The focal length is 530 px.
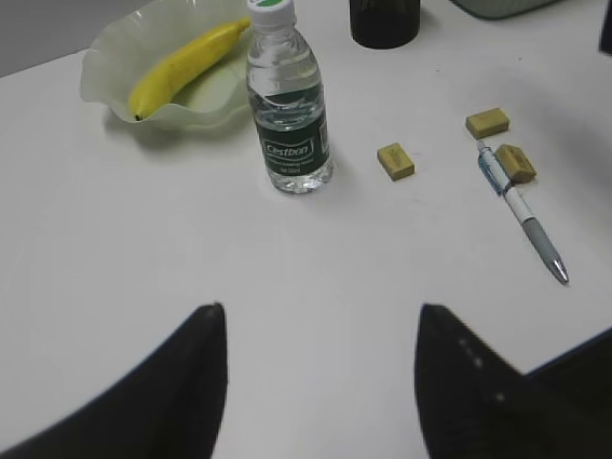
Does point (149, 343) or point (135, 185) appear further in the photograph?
point (135, 185)

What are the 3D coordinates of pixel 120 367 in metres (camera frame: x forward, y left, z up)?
(0.385, 0.132, -0.098)

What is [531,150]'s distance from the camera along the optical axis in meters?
0.462

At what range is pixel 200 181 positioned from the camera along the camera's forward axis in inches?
19.17

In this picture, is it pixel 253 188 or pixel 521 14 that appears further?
pixel 521 14

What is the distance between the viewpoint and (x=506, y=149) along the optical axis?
444 mm

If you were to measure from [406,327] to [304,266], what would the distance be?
91 mm

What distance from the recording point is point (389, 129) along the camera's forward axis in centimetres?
50.0

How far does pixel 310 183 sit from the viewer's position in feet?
1.490

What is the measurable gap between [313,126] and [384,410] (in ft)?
0.689

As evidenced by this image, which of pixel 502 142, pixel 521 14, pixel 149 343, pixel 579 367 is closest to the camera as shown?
pixel 579 367

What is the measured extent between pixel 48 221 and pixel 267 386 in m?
0.261

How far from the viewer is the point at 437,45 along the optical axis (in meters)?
0.568

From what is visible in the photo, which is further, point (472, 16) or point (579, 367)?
point (472, 16)

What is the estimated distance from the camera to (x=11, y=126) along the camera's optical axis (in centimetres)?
57.0

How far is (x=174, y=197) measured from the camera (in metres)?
0.480

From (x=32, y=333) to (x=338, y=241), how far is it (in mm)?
244

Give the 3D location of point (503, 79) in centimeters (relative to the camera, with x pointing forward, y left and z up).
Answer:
(52.3, -19.6, 14.9)

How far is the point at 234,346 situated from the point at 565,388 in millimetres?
223

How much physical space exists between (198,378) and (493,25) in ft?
1.932

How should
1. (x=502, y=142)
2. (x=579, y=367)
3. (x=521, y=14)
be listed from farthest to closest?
(x=521, y=14) > (x=502, y=142) > (x=579, y=367)

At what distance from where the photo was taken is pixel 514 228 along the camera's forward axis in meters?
0.416

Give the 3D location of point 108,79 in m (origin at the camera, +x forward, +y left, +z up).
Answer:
(0.547, 0.205, 0.156)
